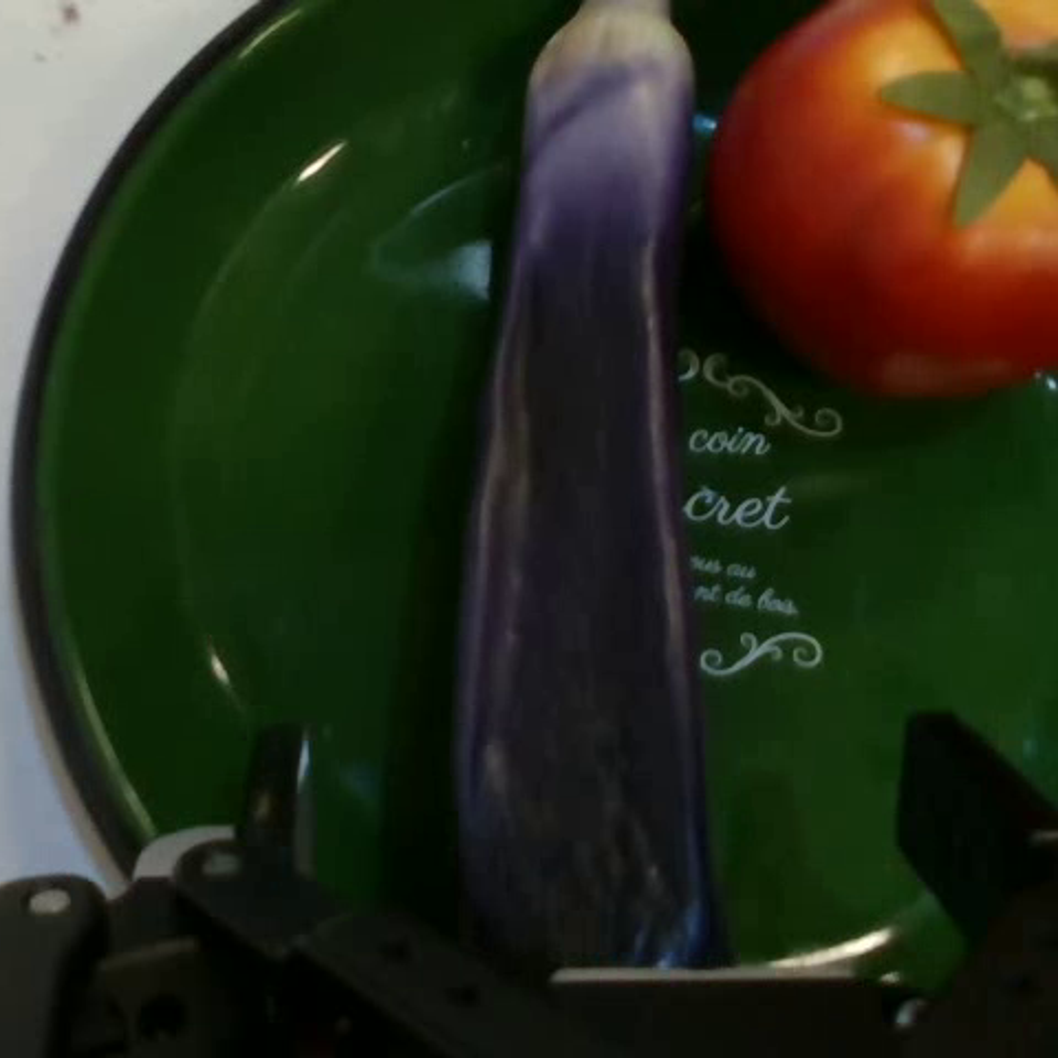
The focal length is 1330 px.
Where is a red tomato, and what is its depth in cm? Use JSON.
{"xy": [904, 303], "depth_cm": 21.1}
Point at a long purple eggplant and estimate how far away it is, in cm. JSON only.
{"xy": [580, 787], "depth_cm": 19.2}
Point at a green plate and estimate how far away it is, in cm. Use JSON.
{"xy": [247, 450], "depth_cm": 24.6}
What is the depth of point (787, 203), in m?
0.22
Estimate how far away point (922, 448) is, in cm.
25.3
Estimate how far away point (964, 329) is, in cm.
21.1
